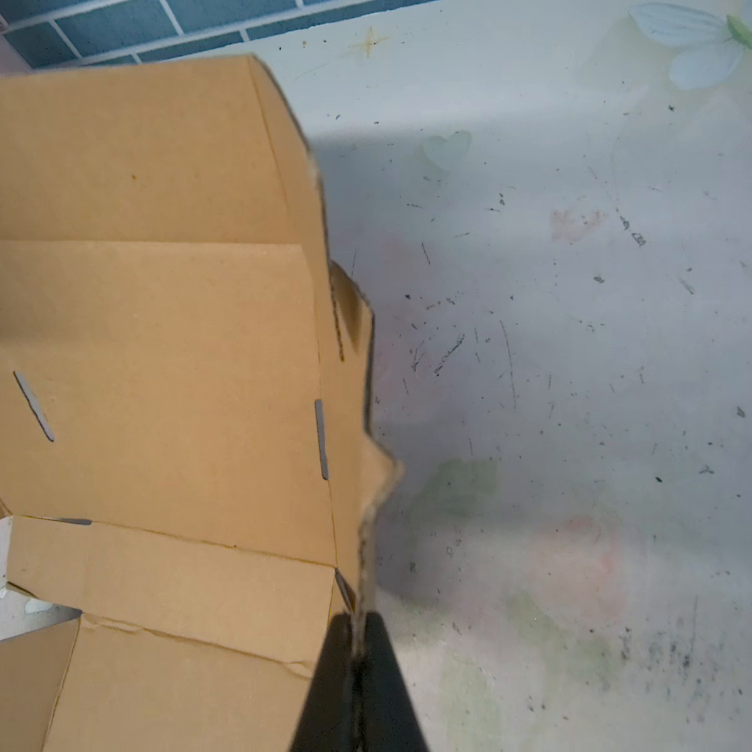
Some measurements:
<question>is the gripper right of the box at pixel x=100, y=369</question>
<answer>yep</answer>
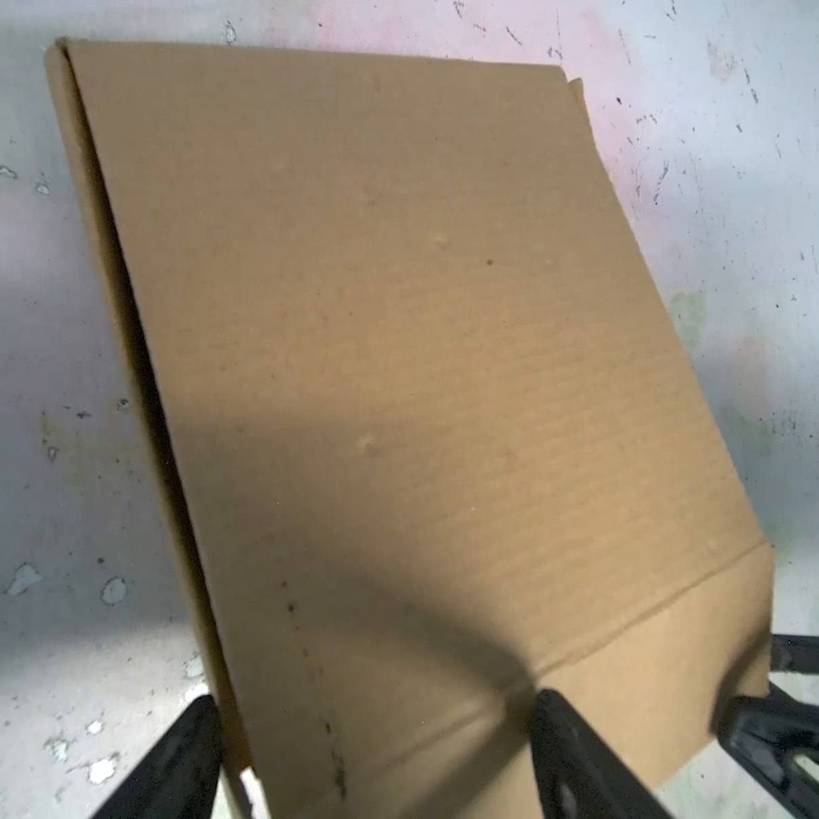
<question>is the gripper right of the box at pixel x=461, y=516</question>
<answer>nope</answer>
